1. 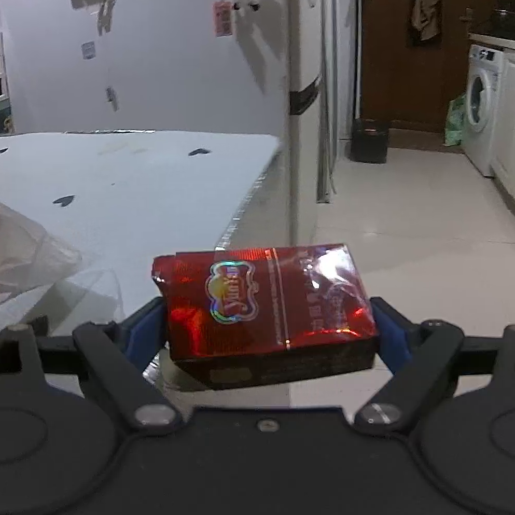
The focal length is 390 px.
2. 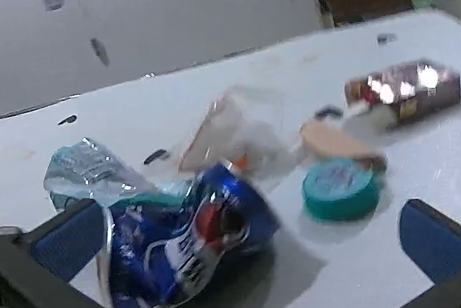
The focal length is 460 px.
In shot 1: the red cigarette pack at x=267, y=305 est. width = 6.8 cm
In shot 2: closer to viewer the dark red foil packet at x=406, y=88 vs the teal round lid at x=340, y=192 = the teal round lid
